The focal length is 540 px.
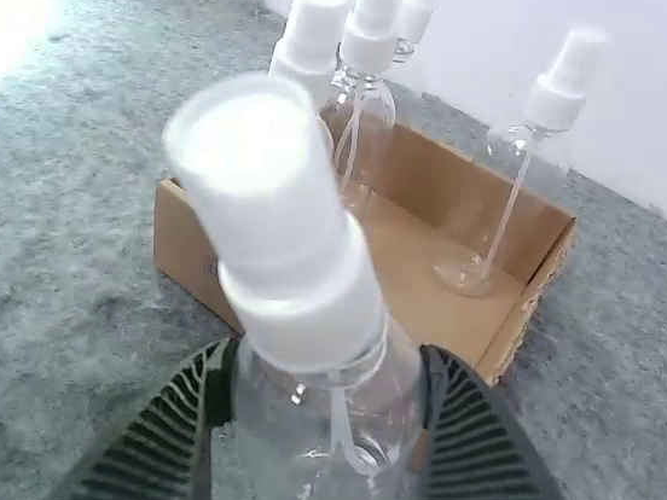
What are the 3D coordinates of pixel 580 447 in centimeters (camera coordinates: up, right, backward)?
(-9.1, 11.4, -25.4)

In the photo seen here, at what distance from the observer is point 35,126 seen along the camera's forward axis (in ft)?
1.090

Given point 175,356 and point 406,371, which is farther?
point 175,356

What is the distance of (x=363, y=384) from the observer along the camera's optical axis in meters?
0.106

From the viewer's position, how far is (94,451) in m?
0.088

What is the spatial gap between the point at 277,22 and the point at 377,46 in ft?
1.159

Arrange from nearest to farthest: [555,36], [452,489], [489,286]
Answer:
[452,489]
[489,286]
[555,36]

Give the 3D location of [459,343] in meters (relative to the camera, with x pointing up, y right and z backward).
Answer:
(-0.048, 0.065, -0.282)

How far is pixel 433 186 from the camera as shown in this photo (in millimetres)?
336

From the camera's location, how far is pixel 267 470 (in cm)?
12.0

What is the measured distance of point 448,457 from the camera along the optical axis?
0.303ft

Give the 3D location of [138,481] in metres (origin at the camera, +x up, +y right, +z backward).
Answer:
(-0.036, -0.030, -0.085)

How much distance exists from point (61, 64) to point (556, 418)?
393 mm

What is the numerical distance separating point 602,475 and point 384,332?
195 mm

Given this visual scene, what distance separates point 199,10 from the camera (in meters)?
0.520

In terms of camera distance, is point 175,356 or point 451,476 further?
point 175,356

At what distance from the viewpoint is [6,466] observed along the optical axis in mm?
190

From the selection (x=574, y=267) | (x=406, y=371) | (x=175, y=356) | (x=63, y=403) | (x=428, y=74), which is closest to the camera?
(x=406, y=371)

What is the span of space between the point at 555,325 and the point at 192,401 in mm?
257

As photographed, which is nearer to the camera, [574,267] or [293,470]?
[293,470]

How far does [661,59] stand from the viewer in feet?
1.283

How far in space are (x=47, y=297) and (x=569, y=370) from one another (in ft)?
0.850

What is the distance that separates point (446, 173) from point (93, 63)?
10.78 inches
